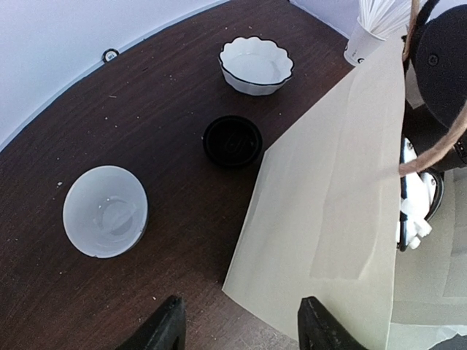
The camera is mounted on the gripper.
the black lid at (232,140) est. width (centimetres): 9
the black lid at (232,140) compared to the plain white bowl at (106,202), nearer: plain white bowl
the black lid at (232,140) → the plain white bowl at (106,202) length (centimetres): 21
